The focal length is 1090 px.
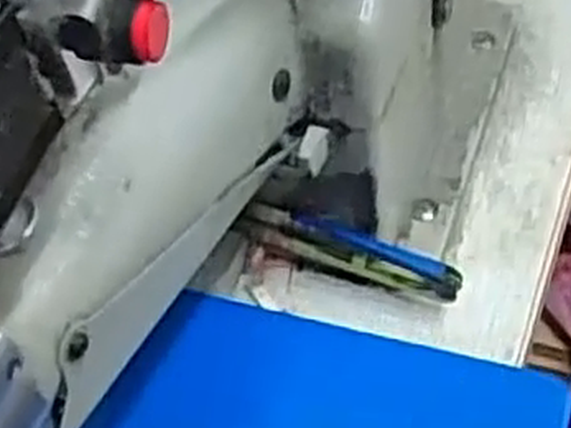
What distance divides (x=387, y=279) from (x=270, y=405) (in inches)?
3.11

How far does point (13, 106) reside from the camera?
0.25 metres

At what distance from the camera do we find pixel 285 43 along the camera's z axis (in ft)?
1.34

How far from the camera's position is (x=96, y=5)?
0.861 feet

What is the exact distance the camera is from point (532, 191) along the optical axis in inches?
21.24

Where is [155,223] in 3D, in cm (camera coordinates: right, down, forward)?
(-4.3, 0.3, 36.2)

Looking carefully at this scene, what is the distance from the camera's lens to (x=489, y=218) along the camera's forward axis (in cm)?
52.8

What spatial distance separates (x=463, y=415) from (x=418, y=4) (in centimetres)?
17.9

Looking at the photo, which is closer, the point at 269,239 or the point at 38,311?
the point at 38,311

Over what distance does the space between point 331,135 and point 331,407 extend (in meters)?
0.12

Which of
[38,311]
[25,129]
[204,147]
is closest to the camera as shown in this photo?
[25,129]

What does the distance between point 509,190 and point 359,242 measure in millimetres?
99

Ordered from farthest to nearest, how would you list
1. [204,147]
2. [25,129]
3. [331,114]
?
[331,114] → [204,147] → [25,129]

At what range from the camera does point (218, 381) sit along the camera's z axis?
0.48 m

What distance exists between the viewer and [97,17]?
263 mm

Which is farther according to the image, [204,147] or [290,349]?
[290,349]

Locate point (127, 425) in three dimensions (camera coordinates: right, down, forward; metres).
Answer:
(-0.068, 0.091, 0.473)

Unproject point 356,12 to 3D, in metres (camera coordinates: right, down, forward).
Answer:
(0.026, -0.075, 0.404)

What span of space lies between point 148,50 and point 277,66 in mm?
144

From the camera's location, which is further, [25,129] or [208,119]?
[208,119]

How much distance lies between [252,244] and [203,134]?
0.455 ft

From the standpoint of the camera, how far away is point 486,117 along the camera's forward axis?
55.8 centimetres

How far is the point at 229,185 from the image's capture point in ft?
1.30
